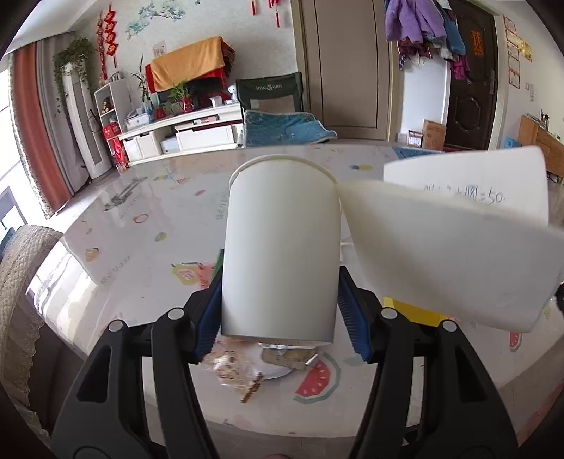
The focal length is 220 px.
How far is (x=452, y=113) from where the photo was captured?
1.708 m

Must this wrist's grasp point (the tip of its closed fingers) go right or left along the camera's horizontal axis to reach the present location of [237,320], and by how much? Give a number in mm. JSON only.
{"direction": "left", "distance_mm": 18}

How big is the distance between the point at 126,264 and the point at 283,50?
2.071 metres

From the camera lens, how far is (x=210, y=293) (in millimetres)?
89

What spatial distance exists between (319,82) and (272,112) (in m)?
0.933

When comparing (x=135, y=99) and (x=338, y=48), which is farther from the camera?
(x=135, y=99)

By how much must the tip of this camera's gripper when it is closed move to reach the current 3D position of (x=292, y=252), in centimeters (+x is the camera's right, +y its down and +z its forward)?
(0.4, -2.1, -4.3)

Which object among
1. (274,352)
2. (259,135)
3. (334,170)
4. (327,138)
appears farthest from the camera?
(259,135)

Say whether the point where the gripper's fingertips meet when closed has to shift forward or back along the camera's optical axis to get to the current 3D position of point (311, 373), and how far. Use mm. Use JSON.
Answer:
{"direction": "forward", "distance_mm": 53}

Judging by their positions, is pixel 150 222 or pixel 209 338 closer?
pixel 209 338

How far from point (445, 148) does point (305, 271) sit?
2703mm

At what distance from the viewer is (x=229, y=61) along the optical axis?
1.497 m

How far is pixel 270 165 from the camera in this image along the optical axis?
0.105 meters

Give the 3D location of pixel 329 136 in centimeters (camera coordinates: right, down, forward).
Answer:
(22.5, -40.6, 98.9)

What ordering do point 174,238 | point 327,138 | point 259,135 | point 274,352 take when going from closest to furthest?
point 274,352 → point 174,238 → point 327,138 → point 259,135

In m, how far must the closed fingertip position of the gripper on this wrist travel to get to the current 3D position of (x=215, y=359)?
0.135

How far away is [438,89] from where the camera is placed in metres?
1.520

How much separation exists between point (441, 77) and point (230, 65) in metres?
2.104

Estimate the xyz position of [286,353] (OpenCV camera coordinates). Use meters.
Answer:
(0.004, 0.135, 0.191)

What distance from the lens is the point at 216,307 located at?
8.7 cm

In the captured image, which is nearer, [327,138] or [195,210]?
[195,210]

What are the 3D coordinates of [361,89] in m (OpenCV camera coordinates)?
(0.750, -1.249, 1.718)

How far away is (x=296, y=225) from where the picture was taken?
0.093m

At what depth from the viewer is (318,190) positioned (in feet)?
0.341

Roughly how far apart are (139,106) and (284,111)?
2.006 meters

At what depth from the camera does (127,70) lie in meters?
1.606

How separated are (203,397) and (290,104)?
1367 millimetres
